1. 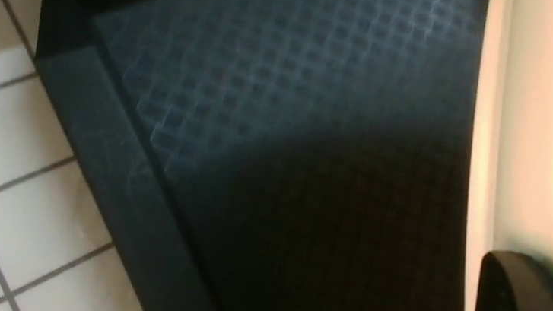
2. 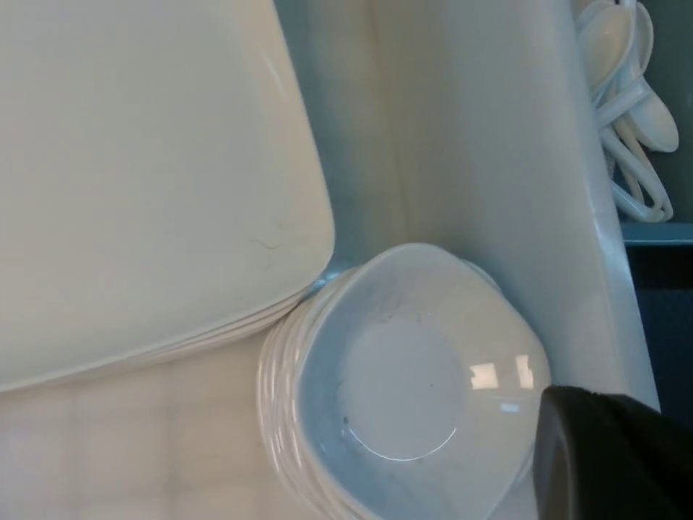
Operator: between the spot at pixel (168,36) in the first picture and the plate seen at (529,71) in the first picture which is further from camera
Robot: The spot at pixel (168,36) in the first picture.
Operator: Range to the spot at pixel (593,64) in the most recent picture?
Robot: Roughly 0.452 metres.
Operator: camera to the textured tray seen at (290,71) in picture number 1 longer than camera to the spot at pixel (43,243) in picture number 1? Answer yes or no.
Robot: Yes.
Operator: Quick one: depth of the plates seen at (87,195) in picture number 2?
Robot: Roughly 0.310 metres.
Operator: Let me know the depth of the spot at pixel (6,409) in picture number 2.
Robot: Roughly 0.319 metres.
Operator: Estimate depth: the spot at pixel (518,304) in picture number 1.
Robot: Roughly 0.099 metres.
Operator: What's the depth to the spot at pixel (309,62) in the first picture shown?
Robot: Roughly 0.335 metres.
